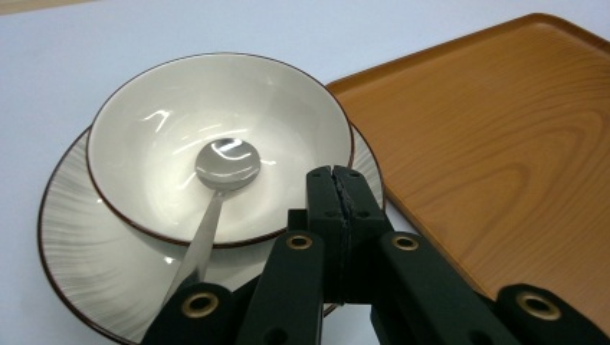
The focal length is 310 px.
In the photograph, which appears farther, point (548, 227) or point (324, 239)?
point (548, 227)

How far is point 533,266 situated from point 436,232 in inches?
2.35

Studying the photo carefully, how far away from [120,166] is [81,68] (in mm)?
192

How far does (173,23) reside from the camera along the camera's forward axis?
322 mm

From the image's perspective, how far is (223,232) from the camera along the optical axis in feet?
0.586

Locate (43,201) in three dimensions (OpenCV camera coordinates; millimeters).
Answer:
(-127, 15, 151)

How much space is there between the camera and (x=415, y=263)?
64 mm

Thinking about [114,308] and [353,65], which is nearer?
[114,308]

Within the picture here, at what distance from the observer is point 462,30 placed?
0.373 m

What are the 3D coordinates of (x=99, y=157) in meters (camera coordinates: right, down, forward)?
(-0.083, -0.006, 0.125)

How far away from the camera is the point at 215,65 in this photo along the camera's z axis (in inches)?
6.70

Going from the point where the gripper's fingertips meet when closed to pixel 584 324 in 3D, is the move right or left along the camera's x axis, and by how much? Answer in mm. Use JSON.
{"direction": "right", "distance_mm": 36}

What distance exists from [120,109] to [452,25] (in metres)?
0.389

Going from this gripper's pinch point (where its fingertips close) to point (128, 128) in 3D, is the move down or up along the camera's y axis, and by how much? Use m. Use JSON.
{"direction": "up", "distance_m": 0.027}

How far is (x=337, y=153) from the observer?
149 millimetres

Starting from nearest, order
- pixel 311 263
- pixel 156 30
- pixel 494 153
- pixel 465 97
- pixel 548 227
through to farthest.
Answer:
pixel 311 263 < pixel 548 227 < pixel 494 153 < pixel 465 97 < pixel 156 30

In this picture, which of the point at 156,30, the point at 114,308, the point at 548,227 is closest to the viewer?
the point at 114,308

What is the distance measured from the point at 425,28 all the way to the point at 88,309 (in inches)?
15.96

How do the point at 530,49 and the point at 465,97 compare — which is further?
the point at 530,49

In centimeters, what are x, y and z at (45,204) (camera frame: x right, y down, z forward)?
(-12.6, 1.6, 15.1)

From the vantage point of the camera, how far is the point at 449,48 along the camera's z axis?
328mm

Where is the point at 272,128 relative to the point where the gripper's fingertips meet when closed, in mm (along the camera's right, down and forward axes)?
(-29, -33, 74)

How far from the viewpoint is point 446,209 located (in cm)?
20.7

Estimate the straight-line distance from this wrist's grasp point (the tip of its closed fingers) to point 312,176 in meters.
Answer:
0.009

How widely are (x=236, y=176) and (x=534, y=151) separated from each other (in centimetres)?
23.7

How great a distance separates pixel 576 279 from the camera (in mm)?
186

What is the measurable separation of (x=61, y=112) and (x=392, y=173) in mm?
251
